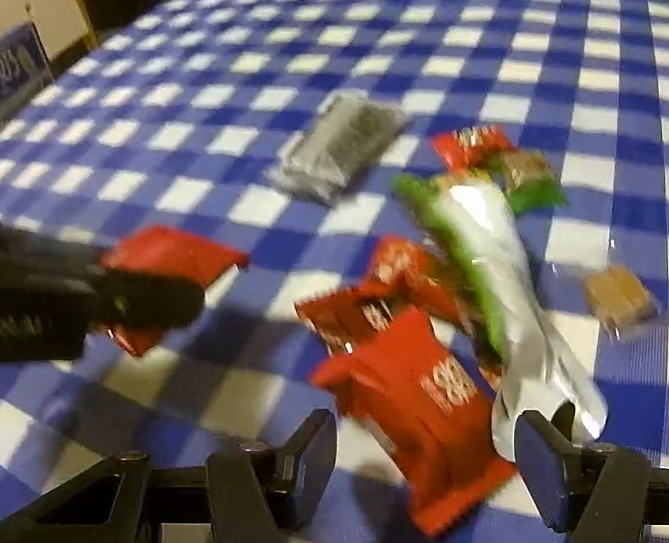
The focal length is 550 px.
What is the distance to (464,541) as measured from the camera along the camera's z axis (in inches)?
5.96

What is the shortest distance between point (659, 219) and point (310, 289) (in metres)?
0.164

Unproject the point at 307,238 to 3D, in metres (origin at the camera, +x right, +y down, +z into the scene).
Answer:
(-0.013, -0.016, 0.271)

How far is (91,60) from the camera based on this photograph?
54.4cm

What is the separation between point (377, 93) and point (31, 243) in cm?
25.0

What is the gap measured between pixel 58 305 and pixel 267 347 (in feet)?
0.378

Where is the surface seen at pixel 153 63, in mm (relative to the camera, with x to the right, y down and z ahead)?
(-178, -196, 490)

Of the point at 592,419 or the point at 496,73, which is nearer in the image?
the point at 592,419

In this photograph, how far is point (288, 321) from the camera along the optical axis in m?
0.233

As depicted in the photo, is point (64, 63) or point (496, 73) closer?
point (496, 73)

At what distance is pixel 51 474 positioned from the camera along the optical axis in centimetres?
20.1

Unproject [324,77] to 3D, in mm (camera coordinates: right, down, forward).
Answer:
(-10, -142, 395)

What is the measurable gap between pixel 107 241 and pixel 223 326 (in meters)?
0.113

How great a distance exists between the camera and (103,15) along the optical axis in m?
0.968

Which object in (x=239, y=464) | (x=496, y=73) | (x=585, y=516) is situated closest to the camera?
(x=585, y=516)

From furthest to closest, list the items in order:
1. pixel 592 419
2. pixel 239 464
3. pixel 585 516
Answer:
1. pixel 592 419
2. pixel 239 464
3. pixel 585 516

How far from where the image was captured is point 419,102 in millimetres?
341

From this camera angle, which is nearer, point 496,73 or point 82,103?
point 496,73

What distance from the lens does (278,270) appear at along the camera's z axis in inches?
10.18

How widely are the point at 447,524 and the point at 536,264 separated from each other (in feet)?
0.394

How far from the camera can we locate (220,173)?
12.96 inches

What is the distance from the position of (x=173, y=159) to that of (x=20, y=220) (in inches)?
4.67

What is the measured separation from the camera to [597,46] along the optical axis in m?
0.364
